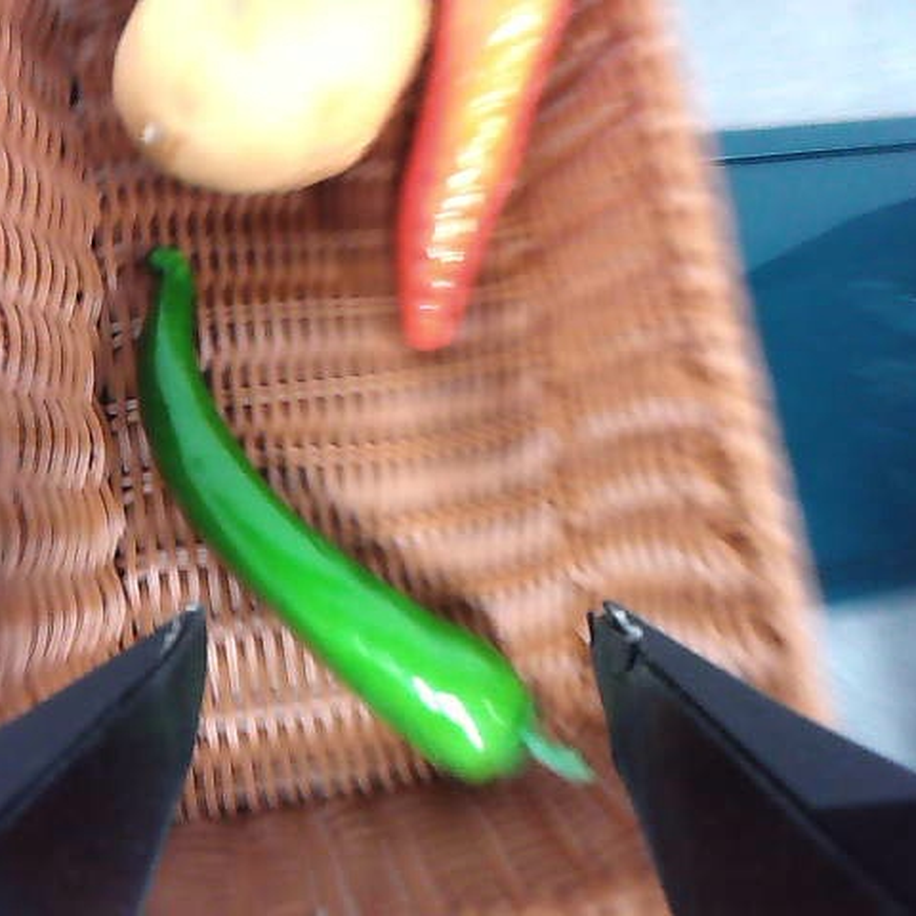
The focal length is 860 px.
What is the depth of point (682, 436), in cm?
23.4
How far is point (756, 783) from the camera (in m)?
0.08
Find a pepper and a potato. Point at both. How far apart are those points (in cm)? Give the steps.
Pepper: at (302, 563), depth ≈ 22.1 cm
Potato: at (268, 88), depth ≈ 22.6 cm
Offset in the image plane ≈ 12.3 cm
Depth offset = 22.6 - 22.1 = 0.5 cm
Total distance = sqrt(offset in the image plane^2 + depth offset^2) = sqrt(12.3^2 + 0.5^2) = 12.3 cm
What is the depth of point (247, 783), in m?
0.24
